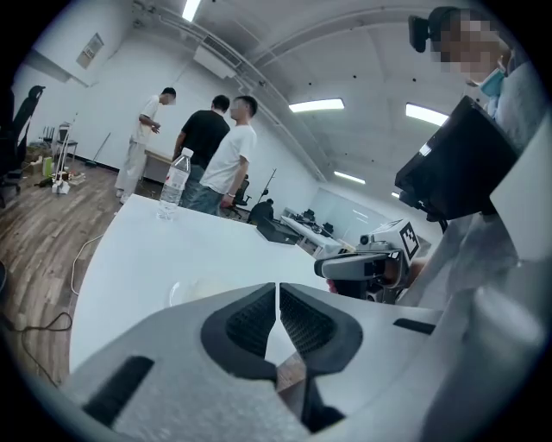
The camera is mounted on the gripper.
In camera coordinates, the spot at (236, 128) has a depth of 3.2 feet.
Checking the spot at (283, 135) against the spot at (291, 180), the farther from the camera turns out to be the spot at (291, 180).
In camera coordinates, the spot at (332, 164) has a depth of 16.1 feet.
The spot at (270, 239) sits 2.2 feet from the camera.
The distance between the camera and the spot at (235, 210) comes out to 11.3 feet.
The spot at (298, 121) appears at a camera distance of 9.9 feet.
